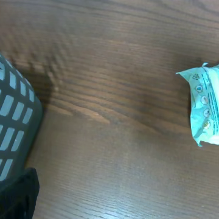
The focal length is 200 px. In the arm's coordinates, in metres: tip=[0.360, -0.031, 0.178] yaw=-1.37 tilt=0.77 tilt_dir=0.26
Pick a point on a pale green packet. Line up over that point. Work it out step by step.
Pale green packet: pixel (216, 105)
Spot straight below the gripper: (140, 175)
Offset right in the image: about 0.101 m
Offset up in the image: about 0.088 m
Image right, in the arm's axes = (cos(yaw), sin(yaw)) = (cos(-1.37), sin(-1.37)) = (0.199, -0.980)
Image up, in the arm's axes = (-sin(yaw), cos(yaw)) = (0.980, 0.199)
Move = offset right * image right + offset up * image up = 0.101 * (0.199, -0.980) + 0.088 * (0.980, 0.199) = (0.106, -0.081) m
New position = tip + move = (0.360, -0.031) + (0.106, -0.081) = (0.466, -0.112) m
Length of the move = sqrt(0.106^2 + (-0.081)^2) = 0.133 m
Lined up to begin with (within 0.02 m)? 0.133 >= 0.02, so no
